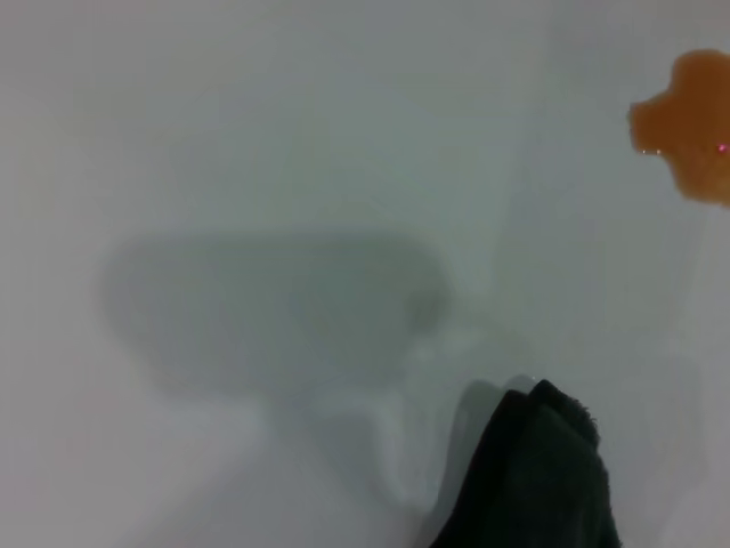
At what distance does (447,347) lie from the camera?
215 millimetres

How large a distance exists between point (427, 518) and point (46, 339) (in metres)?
0.127

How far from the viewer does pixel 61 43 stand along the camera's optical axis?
232 millimetres

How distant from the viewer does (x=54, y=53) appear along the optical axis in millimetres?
231

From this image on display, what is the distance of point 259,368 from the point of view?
213 mm

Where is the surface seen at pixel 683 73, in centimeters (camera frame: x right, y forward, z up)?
(10.9, 23.4, 6.8)

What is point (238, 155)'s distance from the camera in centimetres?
22.6

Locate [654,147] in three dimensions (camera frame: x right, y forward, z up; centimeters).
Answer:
(9.7, 22.9, 4.2)

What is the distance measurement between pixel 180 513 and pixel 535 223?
0.140 m

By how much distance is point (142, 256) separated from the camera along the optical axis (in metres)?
0.219

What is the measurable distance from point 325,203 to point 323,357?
5.0 cm

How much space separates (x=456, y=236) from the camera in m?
0.222

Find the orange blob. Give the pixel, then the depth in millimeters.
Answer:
(690,127), 230 millimeters

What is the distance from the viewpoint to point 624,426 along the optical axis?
21.1 centimetres

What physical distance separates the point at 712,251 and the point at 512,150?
0.070 metres

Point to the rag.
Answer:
(535, 478)
